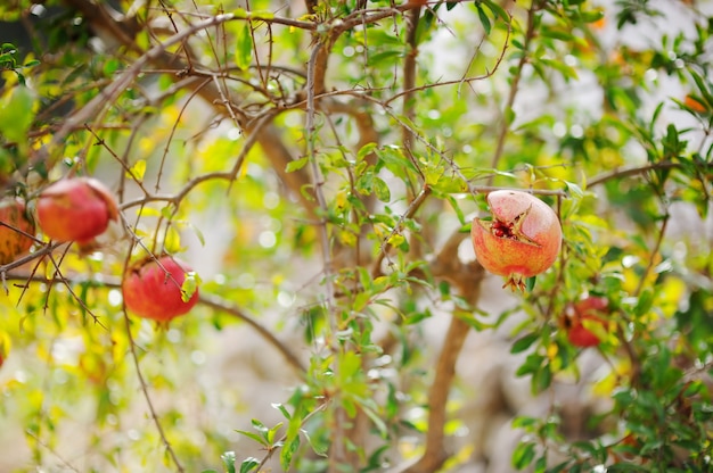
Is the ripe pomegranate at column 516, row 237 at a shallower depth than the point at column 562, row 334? yes
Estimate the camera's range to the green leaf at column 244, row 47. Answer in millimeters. 1037
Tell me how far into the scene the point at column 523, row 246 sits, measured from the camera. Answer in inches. 36.8
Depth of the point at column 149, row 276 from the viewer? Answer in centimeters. 104.7
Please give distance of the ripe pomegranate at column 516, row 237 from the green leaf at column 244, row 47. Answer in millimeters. 339
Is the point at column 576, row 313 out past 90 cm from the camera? yes
